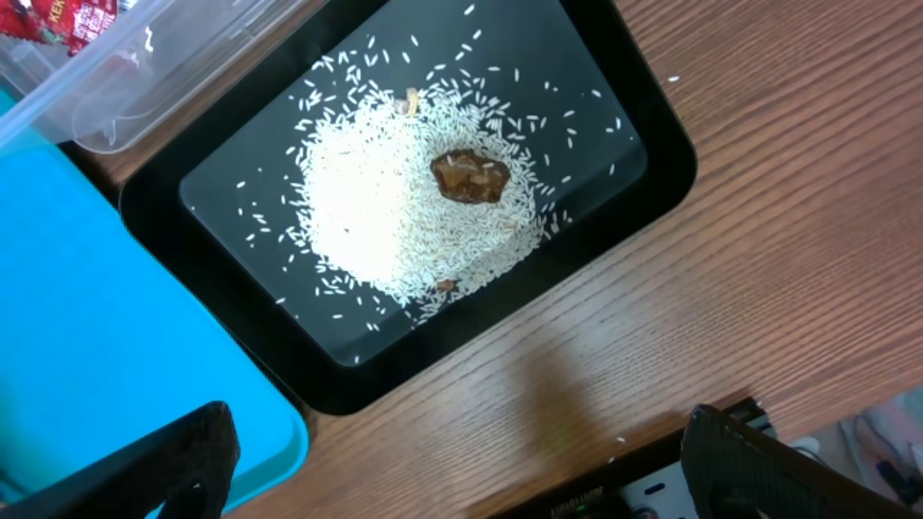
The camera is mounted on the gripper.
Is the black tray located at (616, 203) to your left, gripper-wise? No.
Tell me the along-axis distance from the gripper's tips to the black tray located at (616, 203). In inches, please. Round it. Roughly 8 inches.
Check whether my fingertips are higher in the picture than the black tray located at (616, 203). No.
